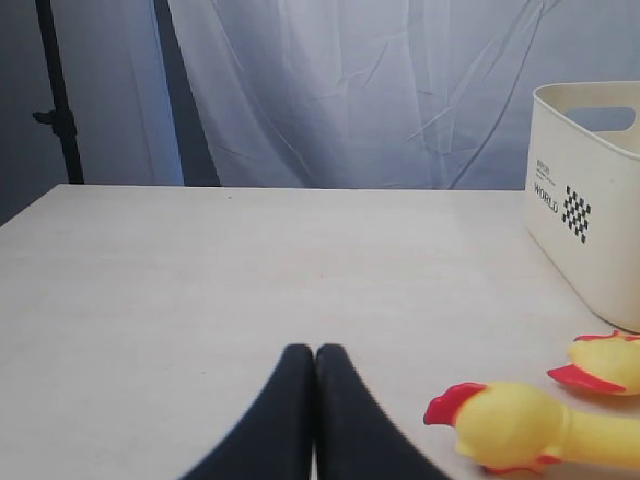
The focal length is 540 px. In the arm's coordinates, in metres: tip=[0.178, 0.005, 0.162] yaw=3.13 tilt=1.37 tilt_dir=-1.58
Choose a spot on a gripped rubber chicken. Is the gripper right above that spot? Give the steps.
Gripped rubber chicken: pixel (619, 363)
Going straight down, the gripper lands: below the picture
Error right in the picture ≈ 0.194 m
Error up in the picture ≈ 0.168 m
Picture right, in the arm's axes = (cos(yaw), sin(yaw)) = (cos(3.13), sin(3.13)) = (-1.000, 0.012)
Picture up, in the arm's axes = (-sin(yaw), cos(yaw)) = (-0.012, -1.000)
Move = error right * picture right + error up * picture up = 0.194 * (-1.000, 0.012) + 0.168 * (-0.012, -1.000) = (-0.196, -0.166) m
Target = tip + move = (0.178, 0.005) + (-0.196, -0.166) = (-0.018, -0.161) m
Length of the move = sqrt((-0.196)^2 + (-0.166)^2) = 0.257 m
Lined up (within 0.02 m)? 0.257 >= 0.02, so no
